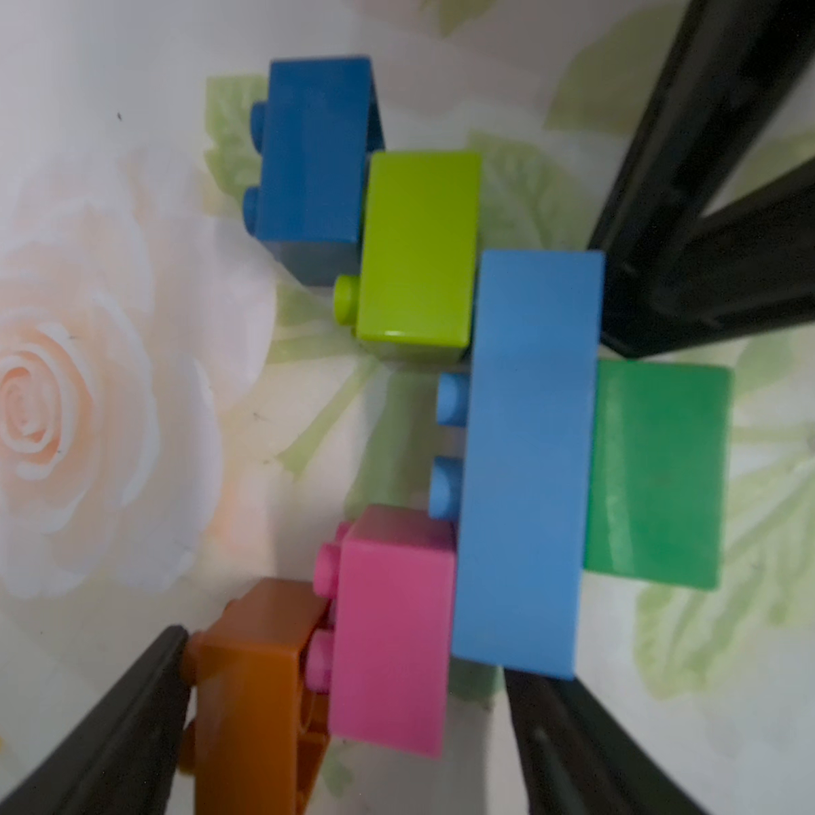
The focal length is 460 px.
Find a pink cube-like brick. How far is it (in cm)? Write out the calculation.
Position in the image: (386, 572)
Edges: (335, 626), (450, 634)
Size in pixels = √((450 - 335)² + (634 - 626)²) = 115 px
True size ≈ 2.0 cm
Distance = focal length × true size / size in pixels = 460 × 2.0 / 115 = 8.0 cm
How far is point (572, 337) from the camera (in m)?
0.074
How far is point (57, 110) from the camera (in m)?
0.133
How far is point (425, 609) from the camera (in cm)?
7.9
